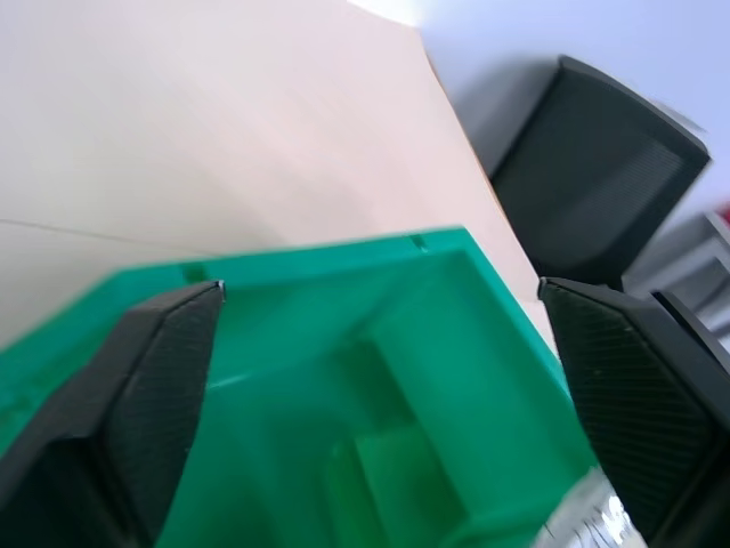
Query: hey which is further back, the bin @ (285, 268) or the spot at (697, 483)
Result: the bin @ (285, 268)
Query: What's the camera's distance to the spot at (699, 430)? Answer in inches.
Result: It's about 2.3in away.
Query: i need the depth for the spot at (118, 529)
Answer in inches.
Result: The camera is 2.4in from the spot at (118, 529).
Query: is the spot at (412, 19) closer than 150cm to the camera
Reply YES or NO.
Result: YES.
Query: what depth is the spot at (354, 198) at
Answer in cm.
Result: I'd say 34.6cm.
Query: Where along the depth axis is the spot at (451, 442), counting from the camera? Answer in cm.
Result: It's about 22.4cm away.
